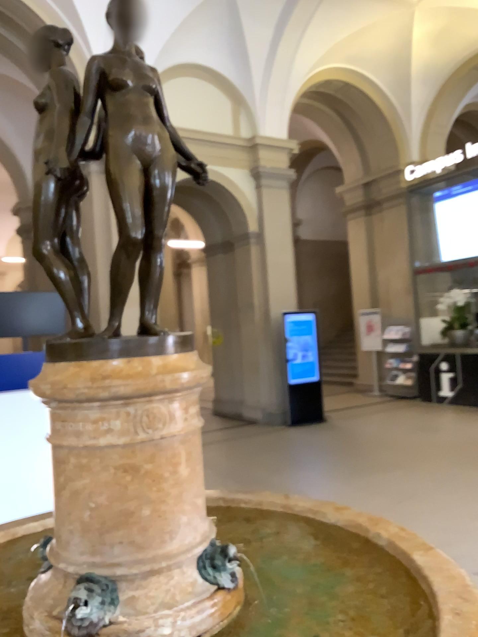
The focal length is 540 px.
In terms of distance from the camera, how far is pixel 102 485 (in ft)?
4.69

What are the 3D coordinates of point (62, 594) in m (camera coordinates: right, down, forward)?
(-0.48, 0.75, 1.45)

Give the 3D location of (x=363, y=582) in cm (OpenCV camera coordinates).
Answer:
(41, 88, 178)

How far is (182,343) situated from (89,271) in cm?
37

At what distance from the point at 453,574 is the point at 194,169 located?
57.2 inches

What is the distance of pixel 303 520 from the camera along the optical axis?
2.26 metres

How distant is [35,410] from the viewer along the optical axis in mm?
4586

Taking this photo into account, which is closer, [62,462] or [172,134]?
[62,462]

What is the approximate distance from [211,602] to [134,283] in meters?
0.90

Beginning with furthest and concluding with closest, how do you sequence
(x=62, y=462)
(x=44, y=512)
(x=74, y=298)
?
(x=44, y=512) → (x=74, y=298) → (x=62, y=462)

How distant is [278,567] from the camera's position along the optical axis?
1.94m

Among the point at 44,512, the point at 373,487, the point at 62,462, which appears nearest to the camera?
the point at 62,462

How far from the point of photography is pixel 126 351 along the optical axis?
4.75 ft

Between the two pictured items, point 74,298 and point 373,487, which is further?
point 373,487

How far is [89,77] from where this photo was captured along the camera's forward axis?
152 cm

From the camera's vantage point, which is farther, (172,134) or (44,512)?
(44,512)

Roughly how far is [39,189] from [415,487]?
14.0ft

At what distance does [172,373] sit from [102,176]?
58 cm

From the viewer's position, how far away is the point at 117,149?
147cm

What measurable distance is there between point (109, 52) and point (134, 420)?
106cm

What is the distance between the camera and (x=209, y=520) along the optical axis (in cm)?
164

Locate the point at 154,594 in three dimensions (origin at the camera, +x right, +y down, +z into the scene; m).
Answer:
(-0.22, 0.73, 1.40)

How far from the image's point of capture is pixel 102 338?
1.48 m
